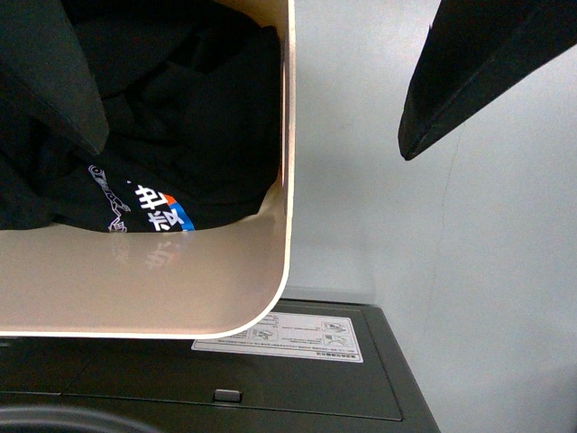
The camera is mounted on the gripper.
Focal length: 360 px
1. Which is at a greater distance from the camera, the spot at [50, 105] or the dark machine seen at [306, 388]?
the dark machine seen at [306, 388]
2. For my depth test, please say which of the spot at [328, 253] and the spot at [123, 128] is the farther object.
the spot at [328, 253]
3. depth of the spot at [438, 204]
419 millimetres
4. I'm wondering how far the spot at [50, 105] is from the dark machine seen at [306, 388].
259 millimetres
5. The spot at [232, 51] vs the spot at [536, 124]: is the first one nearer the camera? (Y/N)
Y
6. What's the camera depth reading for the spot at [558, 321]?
462 millimetres
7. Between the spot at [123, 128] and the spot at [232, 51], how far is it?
121 millimetres
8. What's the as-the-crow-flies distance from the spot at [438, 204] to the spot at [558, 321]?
236 millimetres
